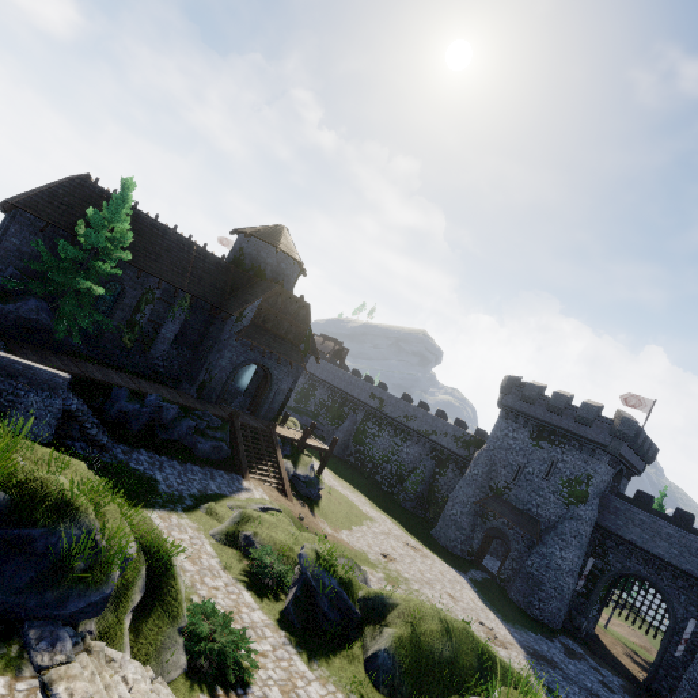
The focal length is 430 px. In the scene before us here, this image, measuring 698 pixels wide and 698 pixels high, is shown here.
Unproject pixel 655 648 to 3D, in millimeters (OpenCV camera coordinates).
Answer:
(35986, 35182, 49665)

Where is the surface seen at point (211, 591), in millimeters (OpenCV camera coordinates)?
(-3982, 7028, 12567)

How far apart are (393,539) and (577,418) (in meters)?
18.2

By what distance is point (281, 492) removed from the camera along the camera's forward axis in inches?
1024

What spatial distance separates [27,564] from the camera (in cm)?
632

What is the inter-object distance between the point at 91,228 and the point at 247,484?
15473mm

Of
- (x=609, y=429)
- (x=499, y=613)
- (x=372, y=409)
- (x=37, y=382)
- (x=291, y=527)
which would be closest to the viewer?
(x=37, y=382)

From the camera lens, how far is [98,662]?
6.70 metres

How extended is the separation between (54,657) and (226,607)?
708 cm

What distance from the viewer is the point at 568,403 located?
37131mm

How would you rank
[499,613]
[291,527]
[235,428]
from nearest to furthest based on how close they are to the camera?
[291,527]
[235,428]
[499,613]

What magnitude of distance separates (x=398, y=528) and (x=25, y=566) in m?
33.8

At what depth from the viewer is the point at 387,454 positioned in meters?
52.1

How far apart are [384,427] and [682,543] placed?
100 feet

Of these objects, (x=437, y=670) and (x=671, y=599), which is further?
(x=671, y=599)

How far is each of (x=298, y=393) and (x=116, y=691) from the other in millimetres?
61447

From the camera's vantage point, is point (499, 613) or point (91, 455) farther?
point (499, 613)

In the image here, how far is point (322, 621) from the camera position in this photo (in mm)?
13123

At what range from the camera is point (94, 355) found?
2625cm

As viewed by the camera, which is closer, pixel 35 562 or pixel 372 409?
pixel 35 562

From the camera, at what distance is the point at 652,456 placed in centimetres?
4017

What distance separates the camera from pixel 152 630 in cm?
859

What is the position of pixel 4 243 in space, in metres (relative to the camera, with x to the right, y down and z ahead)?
(-17.60, -5.37, 22.74)
